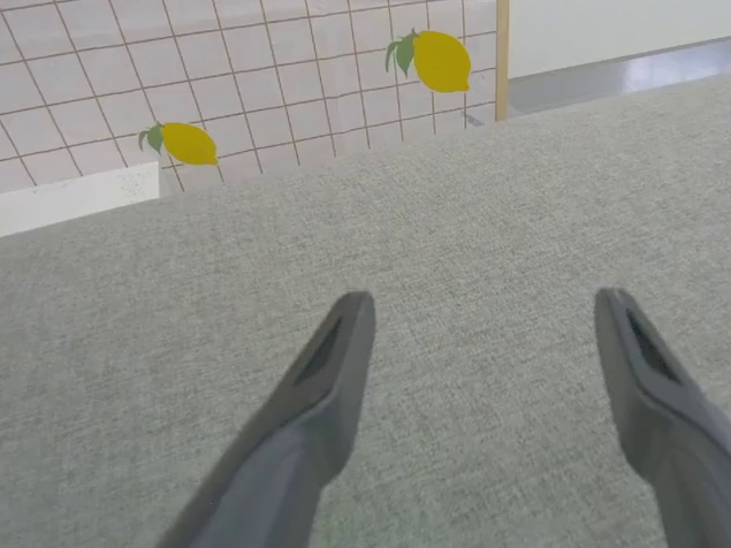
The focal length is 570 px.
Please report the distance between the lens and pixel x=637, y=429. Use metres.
0.078 m
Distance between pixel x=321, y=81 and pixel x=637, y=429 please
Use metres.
0.720 m
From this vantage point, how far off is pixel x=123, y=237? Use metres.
0.227 m
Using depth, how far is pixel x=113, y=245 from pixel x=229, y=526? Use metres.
0.176 m
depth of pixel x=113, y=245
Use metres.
0.222 m
